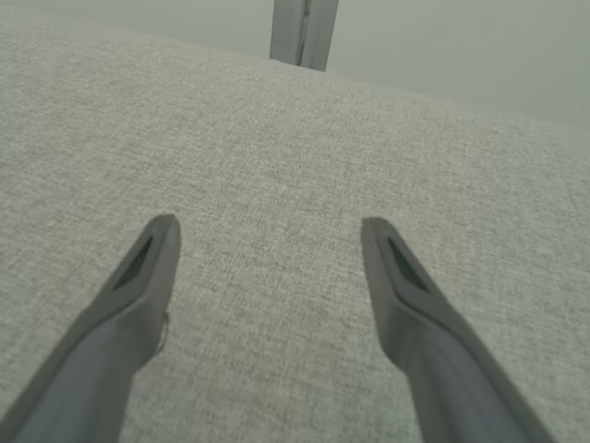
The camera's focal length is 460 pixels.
From the viewpoint of this photo, pixel (498,355) is 0.13 m away.
The distance between the lens and pixel (284,378) is 0.11 m.
The distance between the lens and pixel (224,225) is 0.15 m.
As far as I can tell, pixel (435,166) is 0.20 m from the camera.
From the lens, pixel (419,280) is about 0.09 m away.
The distance between the lens and pixel (392,156) is 0.20 m.
From pixel (392,156) to pixel (498,355) it is 0.09 m.
